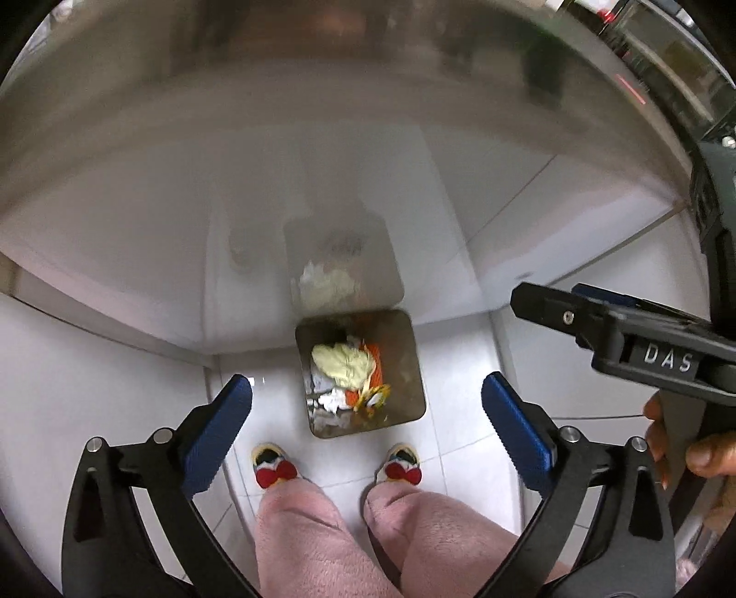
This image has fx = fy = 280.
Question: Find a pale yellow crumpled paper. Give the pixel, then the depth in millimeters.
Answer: column 343, row 360, 531 millimetres

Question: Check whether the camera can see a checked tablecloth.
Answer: Nope.

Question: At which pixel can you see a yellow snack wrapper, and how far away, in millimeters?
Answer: column 377, row 394, 519 millimetres

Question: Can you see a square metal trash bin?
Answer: Yep.

